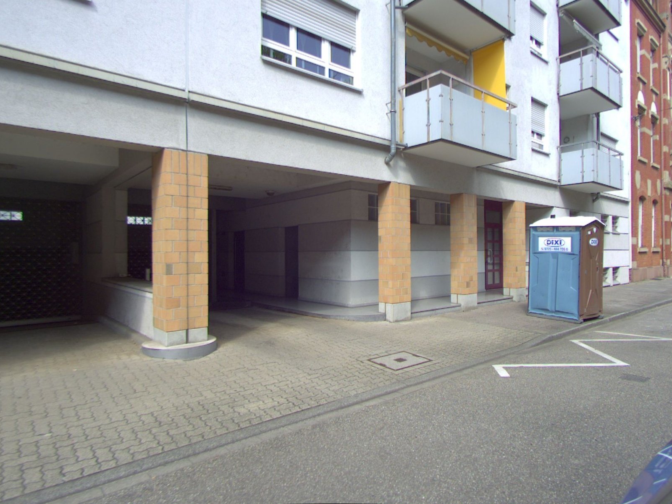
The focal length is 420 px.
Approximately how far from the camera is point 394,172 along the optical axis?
857cm

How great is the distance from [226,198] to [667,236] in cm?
2249

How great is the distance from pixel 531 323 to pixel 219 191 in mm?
8345

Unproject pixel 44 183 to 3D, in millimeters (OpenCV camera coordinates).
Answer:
(-7072, -1593, 10105)

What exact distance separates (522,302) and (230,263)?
9464mm

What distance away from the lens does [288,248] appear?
12.0 m

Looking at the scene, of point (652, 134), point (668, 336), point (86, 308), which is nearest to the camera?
point (668, 336)

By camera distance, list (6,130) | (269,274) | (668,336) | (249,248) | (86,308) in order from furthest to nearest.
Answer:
(249,248) → (269,274) → (86,308) → (668,336) → (6,130)

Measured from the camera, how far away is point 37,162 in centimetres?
756

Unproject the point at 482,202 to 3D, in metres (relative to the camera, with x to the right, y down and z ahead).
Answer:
(4.62, -1.49, 13.09)

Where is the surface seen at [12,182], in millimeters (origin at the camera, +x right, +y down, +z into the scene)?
(-7534, -1555, 9710)

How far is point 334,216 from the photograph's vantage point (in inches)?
396

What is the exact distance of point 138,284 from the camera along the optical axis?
23.1ft

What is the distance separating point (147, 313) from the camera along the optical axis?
6.51 m

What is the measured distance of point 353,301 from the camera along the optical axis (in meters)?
9.62

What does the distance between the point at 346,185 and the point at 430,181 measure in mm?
1927

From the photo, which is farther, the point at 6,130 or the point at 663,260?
the point at 663,260

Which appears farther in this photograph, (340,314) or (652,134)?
(652,134)

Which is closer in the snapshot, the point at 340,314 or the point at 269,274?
the point at 340,314

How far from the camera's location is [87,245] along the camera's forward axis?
34.5 feet

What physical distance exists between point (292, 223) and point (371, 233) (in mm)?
2528

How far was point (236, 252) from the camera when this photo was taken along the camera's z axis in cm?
1451

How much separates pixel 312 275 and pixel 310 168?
159 inches
